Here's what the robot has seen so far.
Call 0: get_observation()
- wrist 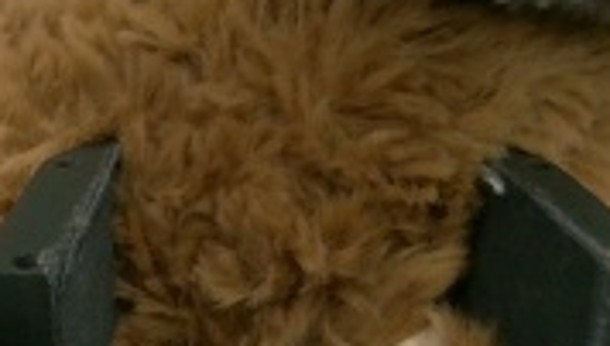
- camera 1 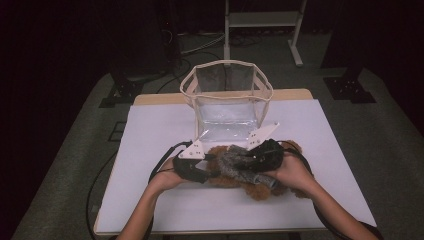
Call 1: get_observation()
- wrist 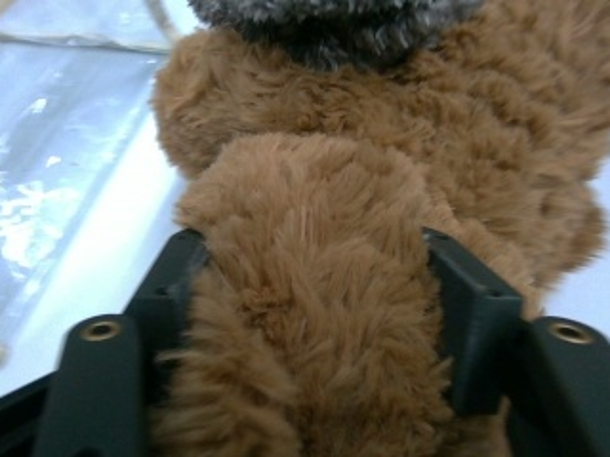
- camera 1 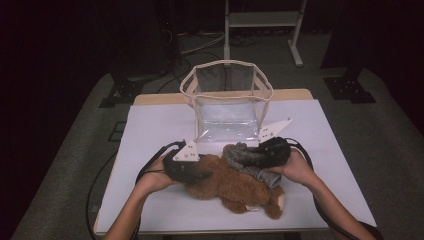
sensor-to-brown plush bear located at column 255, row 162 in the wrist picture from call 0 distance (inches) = 3.8
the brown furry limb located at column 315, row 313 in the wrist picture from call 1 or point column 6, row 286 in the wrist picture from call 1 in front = brown furry limb located at column 315, row 313 in the wrist picture from call 1
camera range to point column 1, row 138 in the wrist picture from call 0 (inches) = 3.7
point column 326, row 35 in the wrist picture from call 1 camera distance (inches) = 5.2
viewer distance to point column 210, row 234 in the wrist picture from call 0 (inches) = 3.6
